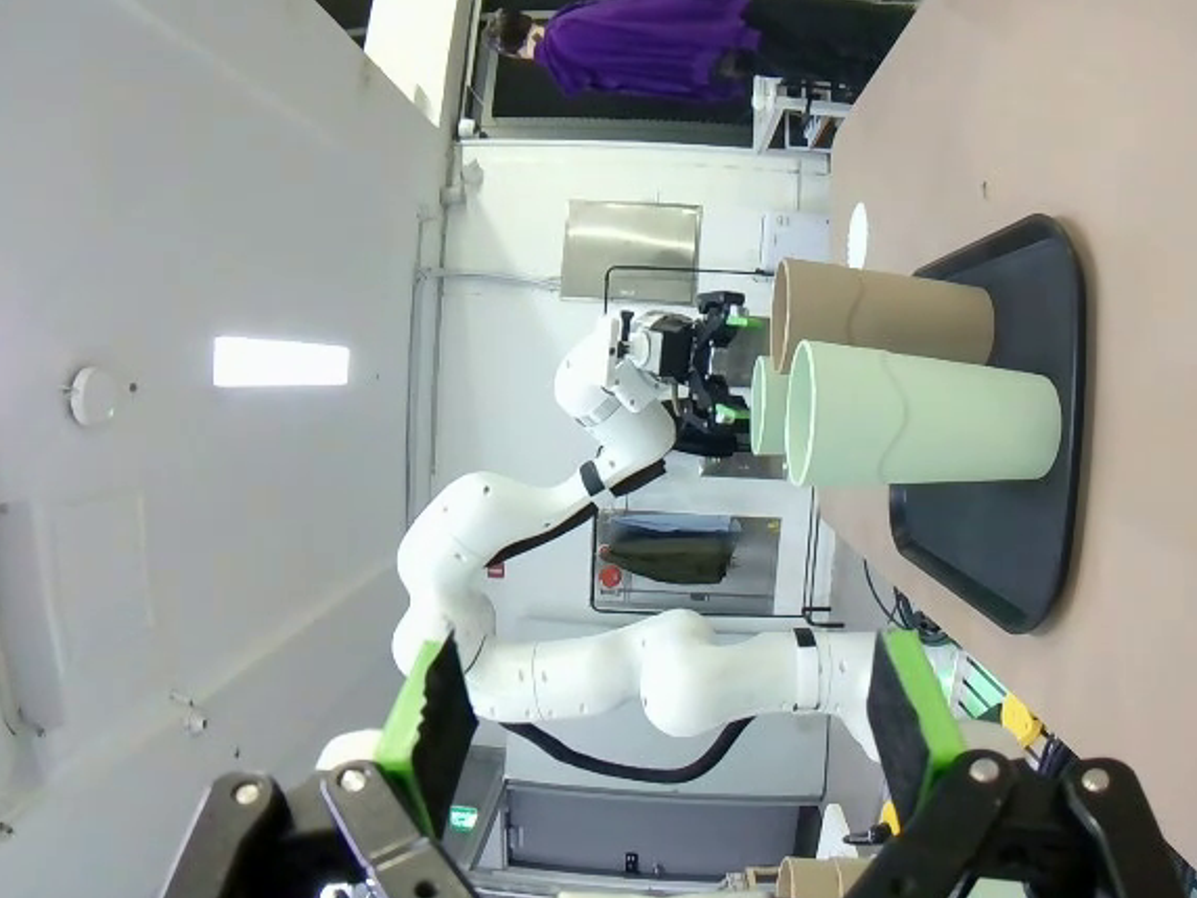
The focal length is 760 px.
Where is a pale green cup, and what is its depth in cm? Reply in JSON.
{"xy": [873, 417], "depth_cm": 40.1}
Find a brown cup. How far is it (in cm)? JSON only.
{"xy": [907, 315], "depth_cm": 50.7}
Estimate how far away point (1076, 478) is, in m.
0.388
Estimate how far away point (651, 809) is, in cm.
432.7
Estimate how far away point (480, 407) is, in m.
4.449
